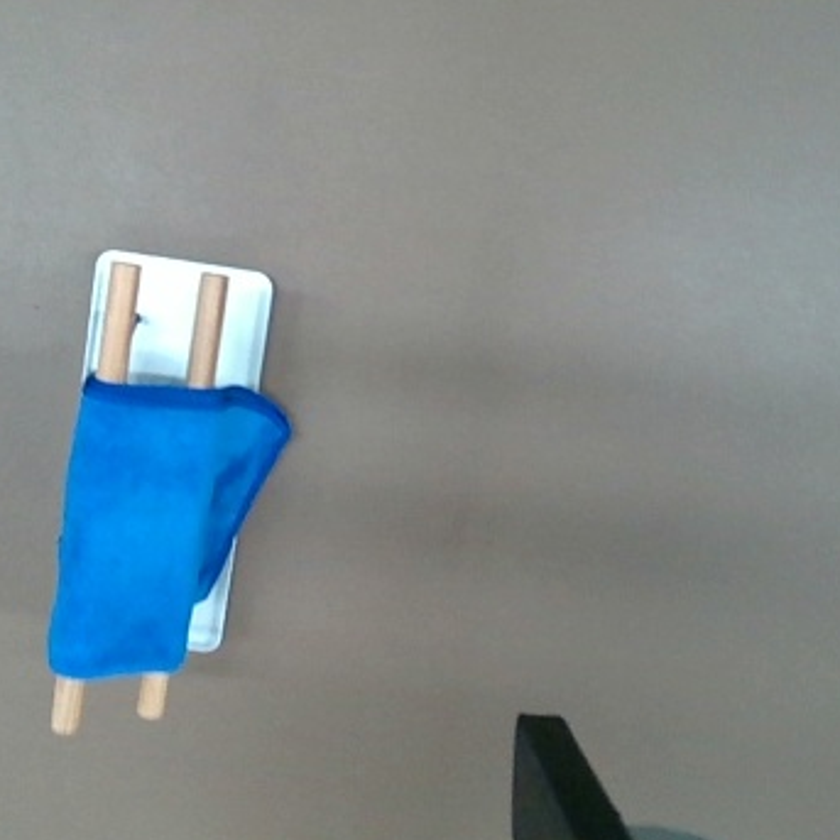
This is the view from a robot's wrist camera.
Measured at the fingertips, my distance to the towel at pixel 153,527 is 12.6 in.
